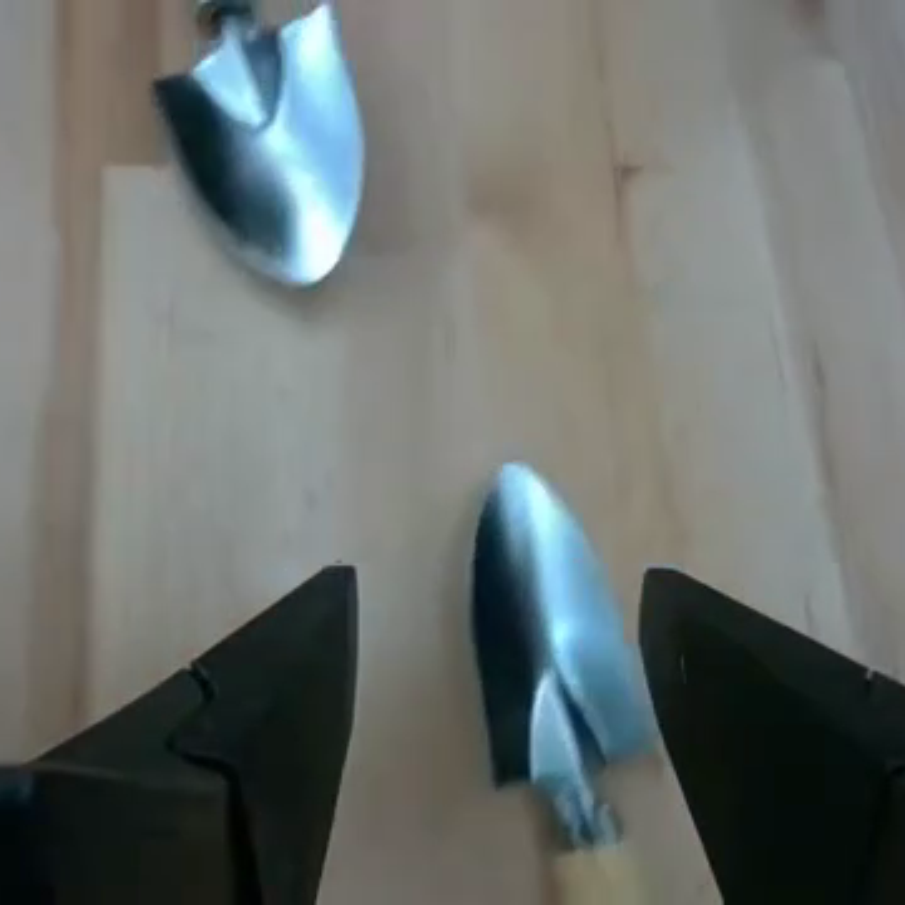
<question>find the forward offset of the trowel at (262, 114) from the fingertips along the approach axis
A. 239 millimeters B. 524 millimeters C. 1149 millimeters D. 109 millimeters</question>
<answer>D</answer>
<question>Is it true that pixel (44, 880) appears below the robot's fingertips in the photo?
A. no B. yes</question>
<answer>B</answer>
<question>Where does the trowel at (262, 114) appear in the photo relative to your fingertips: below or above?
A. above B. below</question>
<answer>A</answer>
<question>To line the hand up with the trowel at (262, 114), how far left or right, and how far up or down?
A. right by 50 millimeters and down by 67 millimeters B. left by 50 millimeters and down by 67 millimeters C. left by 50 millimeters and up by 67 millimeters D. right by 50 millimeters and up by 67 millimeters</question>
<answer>C</answer>
